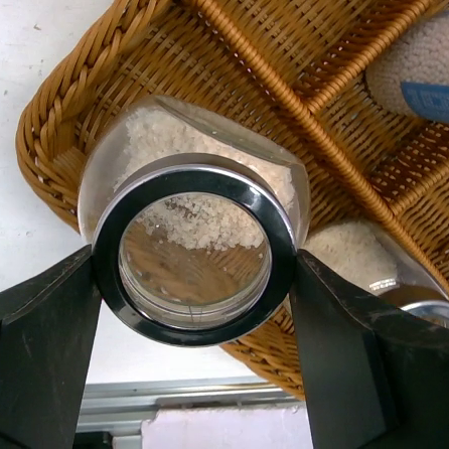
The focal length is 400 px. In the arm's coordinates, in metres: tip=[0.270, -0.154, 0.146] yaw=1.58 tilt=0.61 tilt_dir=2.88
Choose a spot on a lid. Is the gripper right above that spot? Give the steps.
Lid: at (194, 252)
Going straight down, the gripper lands at: (196, 255)
Error right in the image ≈ -0.001 m
Error up in the image ≈ 0.002 m
Image right, in the arm's axes = (cos(yaw), sin(yaw)) = (cos(1.58), sin(1.58)) = (-0.009, 1.000)
Image up, in the arm's axes = (-sin(yaw), cos(yaw)) = (-1.000, -0.009)
Move = error right * image right + error up * image up = -0.001 * (-0.009, 1.000) + 0.002 * (-1.000, -0.009) = (-0.002, -0.001) m
New position = tip + move = (0.270, -0.154) + (-0.002, -0.001) = (0.268, -0.155) m
Distance to move = sqrt((-0.002)^2 + (-0.001)^2) = 0.002 m
Lined up (within 0.02 m)? 0.002 < 0.02, so yes
